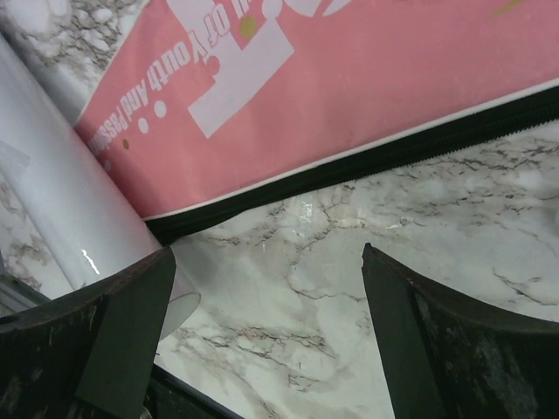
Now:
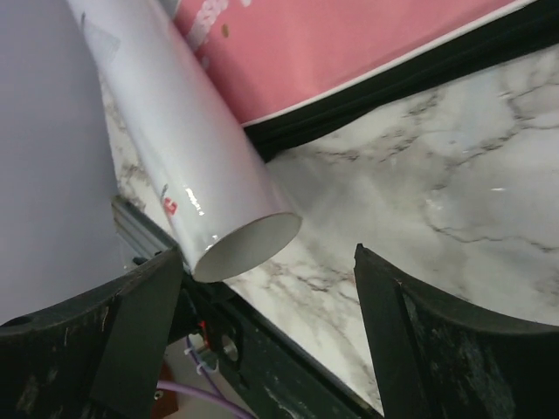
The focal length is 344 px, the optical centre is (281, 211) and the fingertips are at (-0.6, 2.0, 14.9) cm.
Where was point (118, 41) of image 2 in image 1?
[28, 158]
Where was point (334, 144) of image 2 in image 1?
[221, 232]
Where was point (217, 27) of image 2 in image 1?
[118, 140]
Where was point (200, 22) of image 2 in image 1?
[102, 134]
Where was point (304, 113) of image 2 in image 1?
[195, 213]
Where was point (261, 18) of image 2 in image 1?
[157, 142]
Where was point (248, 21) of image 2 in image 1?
[146, 141]
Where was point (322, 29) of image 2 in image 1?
[204, 157]
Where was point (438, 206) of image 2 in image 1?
[295, 276]
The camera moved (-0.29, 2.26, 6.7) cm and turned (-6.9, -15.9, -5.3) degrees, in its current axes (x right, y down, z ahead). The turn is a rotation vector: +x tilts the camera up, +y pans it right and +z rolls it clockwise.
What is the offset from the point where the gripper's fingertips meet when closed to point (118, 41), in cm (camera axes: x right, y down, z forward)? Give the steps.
Match in image 1: (28, 158)
Lens distortion: small
With the camera's turn undone = (28, 158) rotated by (6.9, 15.9, 5.3) degrees = (155, 108)
Disparity in y = 108 - 41 = 67 px
Pixels from centre = 108 - 211 = -103 px
Depth = (focal length × move down - pixels from centre × move ahead) / disparity = (344 × 2.26 - (-103) × 6.7) / 67 = (777.44 - (-690.1)) / 67 = 1467.54 / 67 = 21.9 cm
Right of the camera ≈ -10.6 cm
Down from the camera ≈ -11.0 cm
Offset = (right, down, depth) - fingertips = (-10.6, -11.0, 21.9) - (-0.6, 2.0, 14.9) = (-10.0, -13.0, 7.0) cm
Between the fingers? no
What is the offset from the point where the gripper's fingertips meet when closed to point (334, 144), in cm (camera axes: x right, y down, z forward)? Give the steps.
Match in image 1: (221, 232)
Lens distortion: small
With the camera's turn undone = (221, 232) rotated by (6.9, 15.9, 5.3) degrees = (317, 189)
Disparity in y = 189 - 144 = 45 px
Pixels from centre = 189 - 211 = -22 px
Depth = (focal length × move down - pixels from centre × move ahead) / disparity = (344 × 2.26 - (-22) × 6.7) / 45 = (777.44 - (-147.4)) / 45 = 924.84 / 45 = 20.6 cm
Right of the camera = (x - centre x) × depth / focal length = (334 - 281) × 20.6 / 344 = 3.2 cm
Down from the camera = (y - centre y) × depth / focal length = (144 - 211) × 20.6 / 344 = -4.0 cm
Offset = (right, down, depth) - fingertips = (3.2, -4.0, 20.6) - (-0.6, 2.0, 14.9) = (3.8, -6.0, 5.7) cm
Between the fingers? no
